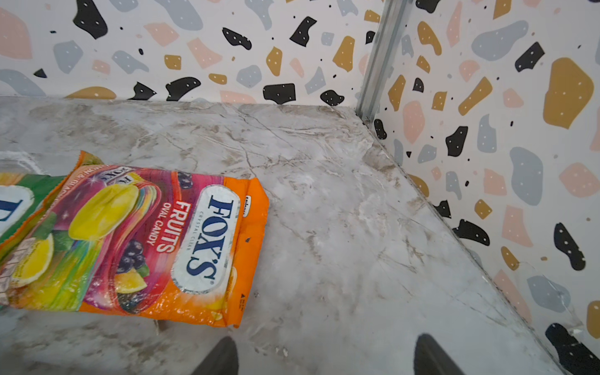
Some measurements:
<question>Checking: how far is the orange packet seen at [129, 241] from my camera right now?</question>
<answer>around 204 mm</answer>
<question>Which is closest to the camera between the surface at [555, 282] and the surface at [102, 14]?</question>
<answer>the surface at [555, 282]</answer>
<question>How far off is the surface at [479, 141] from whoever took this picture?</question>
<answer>around 335 mm</answer>
